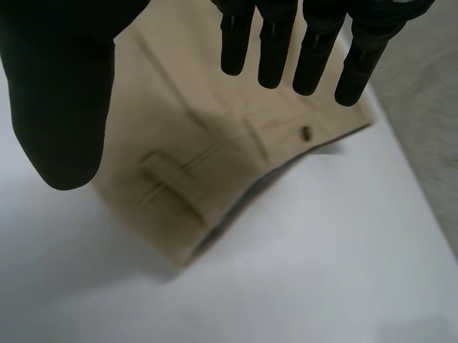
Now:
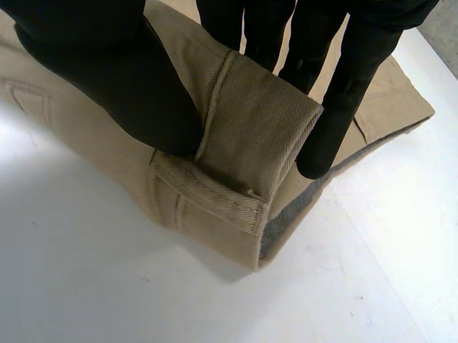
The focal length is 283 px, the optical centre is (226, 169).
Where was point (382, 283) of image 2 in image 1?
out of view
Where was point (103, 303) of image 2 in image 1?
out of view
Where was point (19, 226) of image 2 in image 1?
out of view
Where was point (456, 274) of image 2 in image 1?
out of view
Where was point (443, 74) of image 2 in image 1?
[408, 186]
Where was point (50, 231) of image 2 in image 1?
out of view
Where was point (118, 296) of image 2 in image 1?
out of view
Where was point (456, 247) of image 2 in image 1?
out of view
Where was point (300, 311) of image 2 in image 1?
out of view
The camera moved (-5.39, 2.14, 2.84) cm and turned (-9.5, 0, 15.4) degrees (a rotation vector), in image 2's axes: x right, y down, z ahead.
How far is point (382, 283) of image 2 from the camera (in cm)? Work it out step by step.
Same point in image 1: out of view, so can't triangulate
Depth ≈ 18.5 cm
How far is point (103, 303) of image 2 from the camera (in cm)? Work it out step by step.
Same point in image 1: out of view, so can't triangulate
Depth ≈ 10.8 cm
